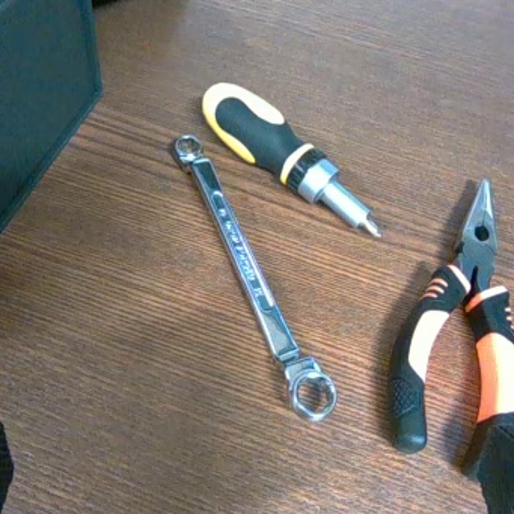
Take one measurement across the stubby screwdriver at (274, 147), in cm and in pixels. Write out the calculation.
Actual span ~ 11.9 cm
Opposite edges: (207, 89), (375, 236)
Span in the image = sqrt((375 - 207)**2 + (236 - 89)**2) = 223 px
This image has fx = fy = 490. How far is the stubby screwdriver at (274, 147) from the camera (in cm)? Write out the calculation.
Distance = focal length * actual span / span in the image = 490 * 11.9 / 223 = 26.1 cm
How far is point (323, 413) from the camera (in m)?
0.196
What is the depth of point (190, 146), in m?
0.272
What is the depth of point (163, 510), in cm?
17.4
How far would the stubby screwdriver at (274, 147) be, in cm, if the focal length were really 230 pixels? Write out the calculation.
Distance = focal length * actual span / span in the image = 230 * 11.9 / 223 = 12.3 cm
